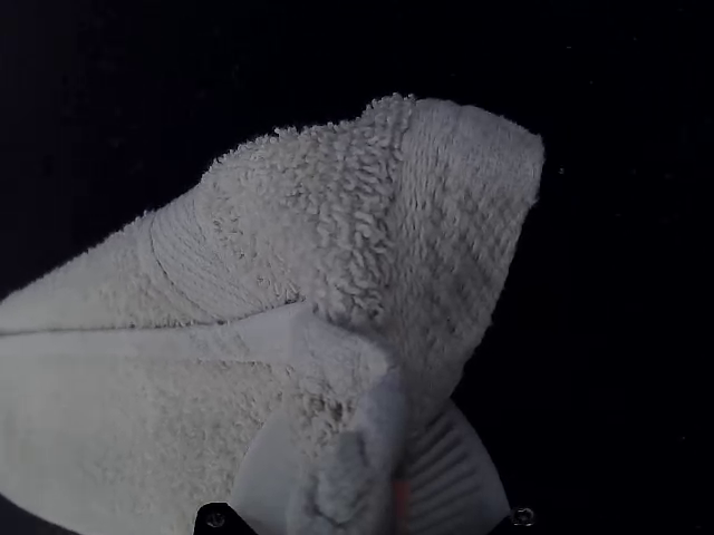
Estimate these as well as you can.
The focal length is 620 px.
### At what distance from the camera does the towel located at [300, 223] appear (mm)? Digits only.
129

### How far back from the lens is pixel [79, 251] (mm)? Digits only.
206

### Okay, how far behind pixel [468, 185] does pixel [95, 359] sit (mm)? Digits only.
54

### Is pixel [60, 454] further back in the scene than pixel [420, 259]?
Yes.

